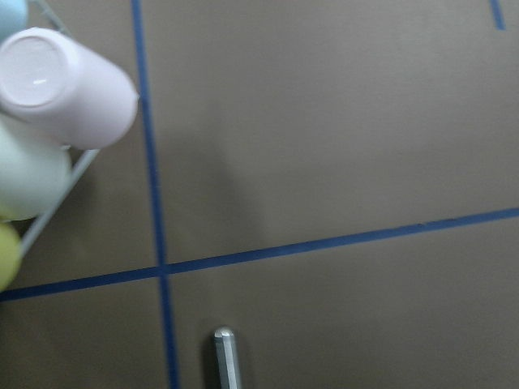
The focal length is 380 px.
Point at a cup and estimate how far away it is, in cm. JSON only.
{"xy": [58, 85], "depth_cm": 23.9}
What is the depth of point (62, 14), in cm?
40.0
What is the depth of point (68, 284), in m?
0.361
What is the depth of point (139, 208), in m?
0.376
